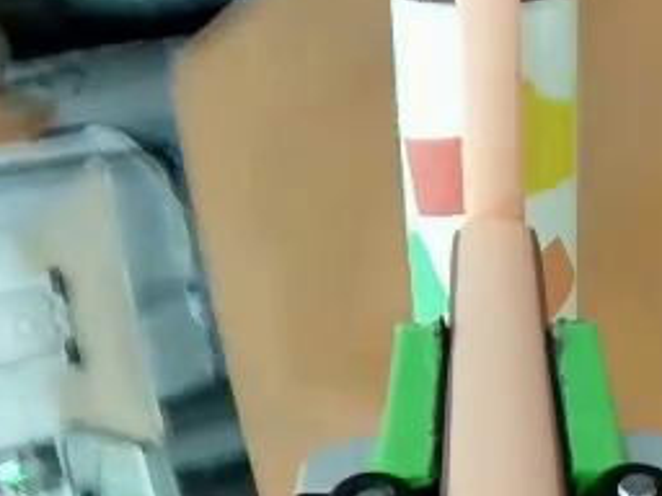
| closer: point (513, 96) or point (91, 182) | point (513, 96) |
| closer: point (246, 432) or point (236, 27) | point (236, 27) |
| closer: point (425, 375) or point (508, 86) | point (425, 375) |
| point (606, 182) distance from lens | 54 cm |
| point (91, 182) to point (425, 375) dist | 194 cm |
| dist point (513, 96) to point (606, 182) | 37 cm |
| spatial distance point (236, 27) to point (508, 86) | 77 cm |
